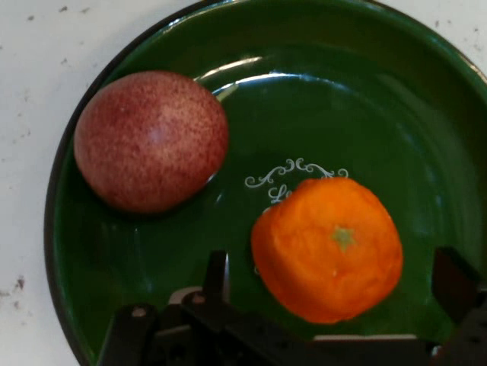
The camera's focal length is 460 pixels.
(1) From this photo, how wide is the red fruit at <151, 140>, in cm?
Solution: About 6.4 cm.
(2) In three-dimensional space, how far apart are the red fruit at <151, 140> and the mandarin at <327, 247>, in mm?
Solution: About 82 mm.
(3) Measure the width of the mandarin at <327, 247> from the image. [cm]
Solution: About 6.5 cm.
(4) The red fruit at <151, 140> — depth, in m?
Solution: About 0.181 m.
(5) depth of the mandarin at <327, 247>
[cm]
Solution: About 18.5 cm.
